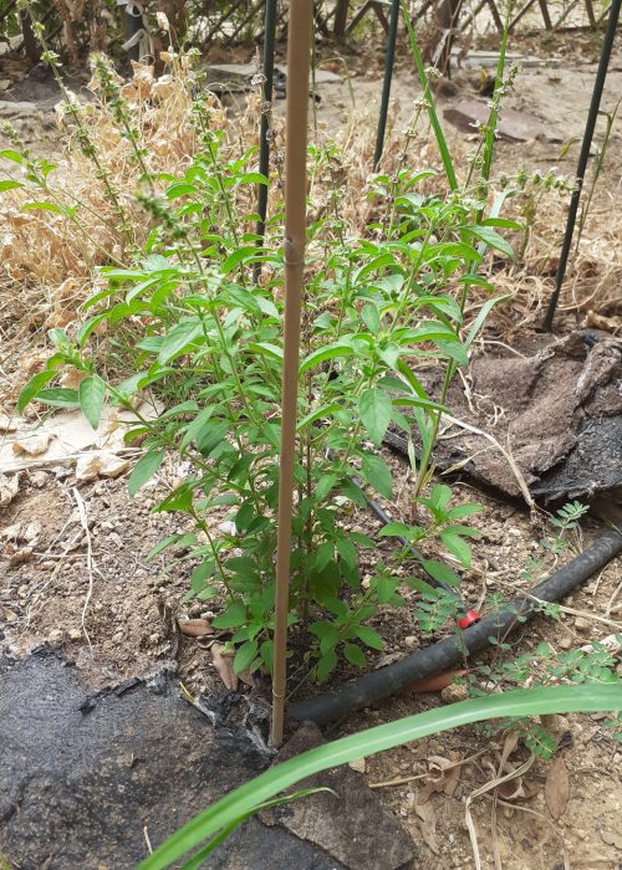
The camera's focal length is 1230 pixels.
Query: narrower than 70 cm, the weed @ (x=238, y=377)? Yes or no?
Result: yes
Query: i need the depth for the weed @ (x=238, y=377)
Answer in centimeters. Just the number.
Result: 110.6
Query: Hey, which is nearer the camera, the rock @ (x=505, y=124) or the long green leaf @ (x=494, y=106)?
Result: long green leaf
